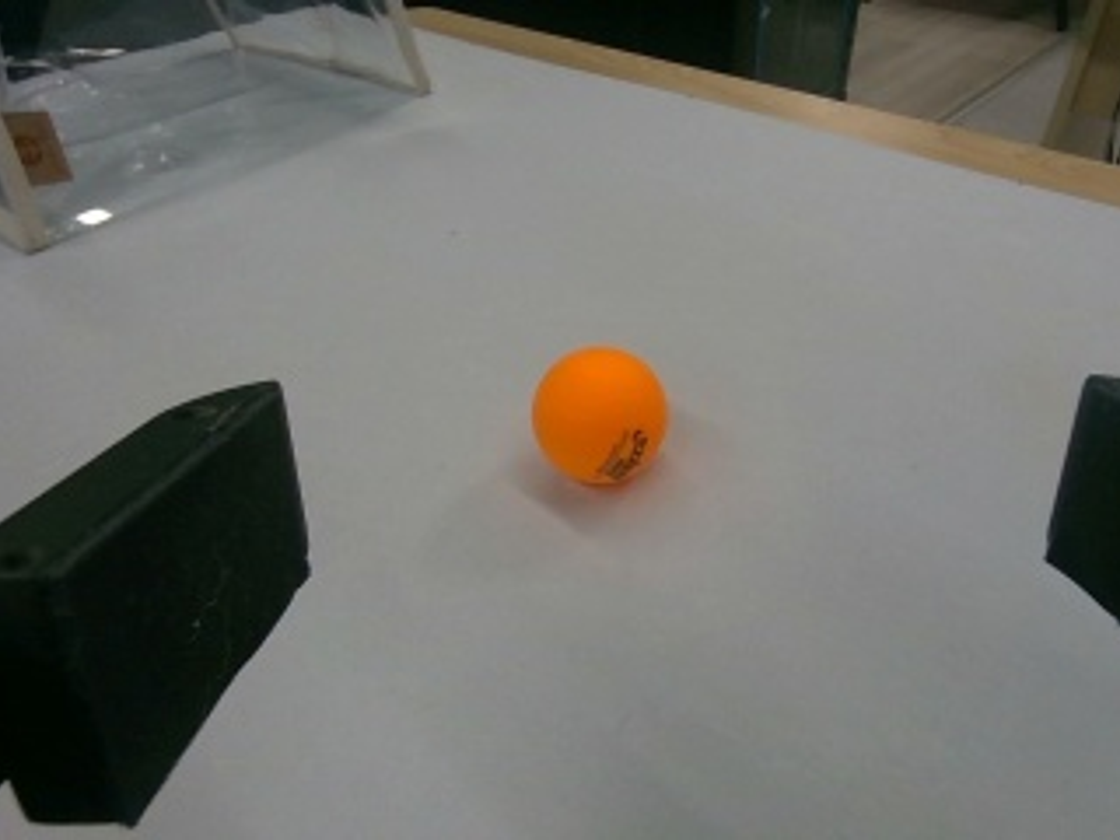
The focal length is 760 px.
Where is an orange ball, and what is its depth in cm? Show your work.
Pixel: (600, 411)
Edge pixels: (533, 416), (666, 416)
Apparent span = 666 − 533 = 133 px
Real span ≈ 3.8 cm
Depth = focal length × real span / apparent span = 760 × 3.8 / 133 = 21.7 cm
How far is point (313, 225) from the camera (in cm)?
36.1
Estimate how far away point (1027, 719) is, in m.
0.17
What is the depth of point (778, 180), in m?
0.38
